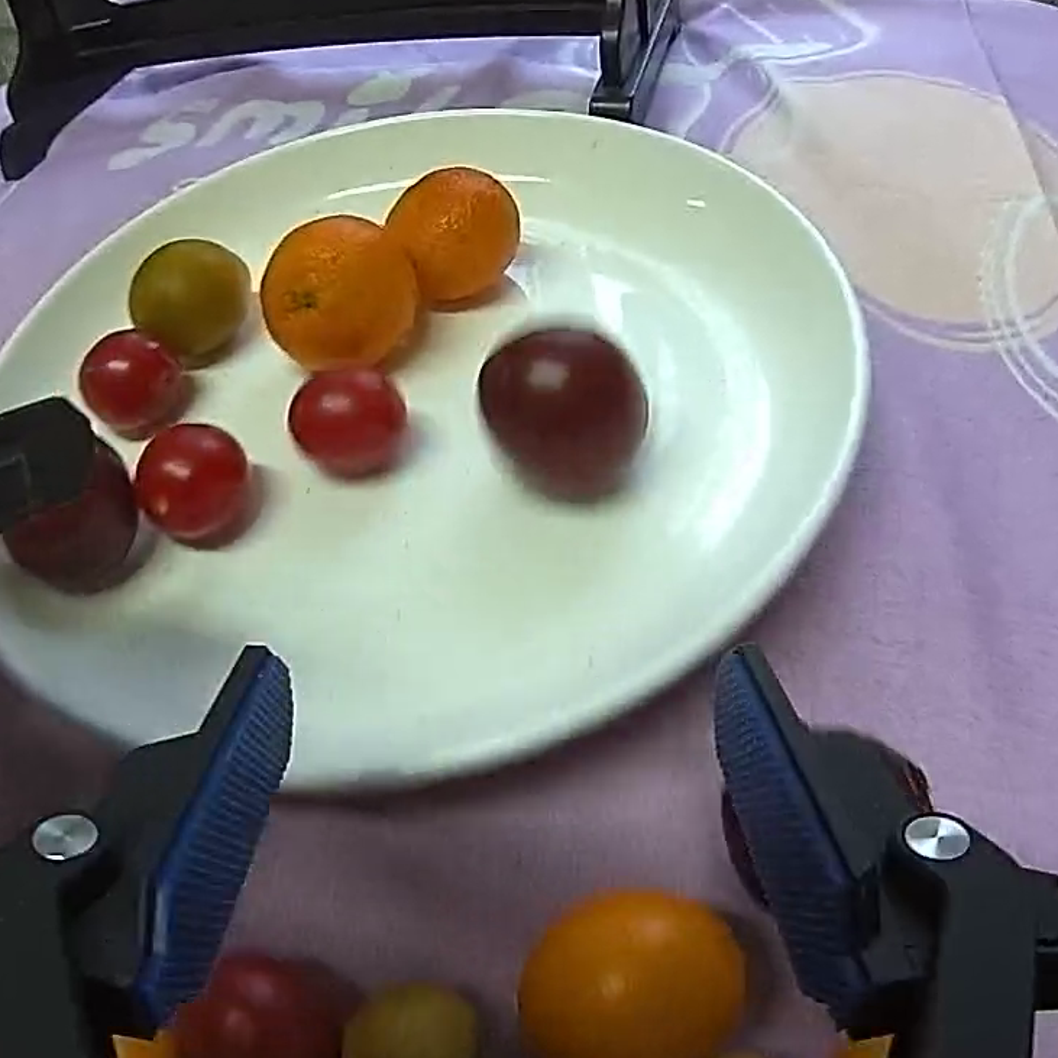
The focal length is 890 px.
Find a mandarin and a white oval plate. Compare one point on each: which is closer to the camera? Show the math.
Mandarin: at (336, 284), depth: about 24.3 cm
White oval plate: at (447, 617), depth: about 20.4 cm
Compare the depths: 20.4 < 24.3
Answer: white oval plate
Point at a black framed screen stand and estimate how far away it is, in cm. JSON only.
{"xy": [78, 42], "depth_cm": 45.8}
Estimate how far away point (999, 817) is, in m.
0.15
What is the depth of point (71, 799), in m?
0.18
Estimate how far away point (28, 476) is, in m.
0.14
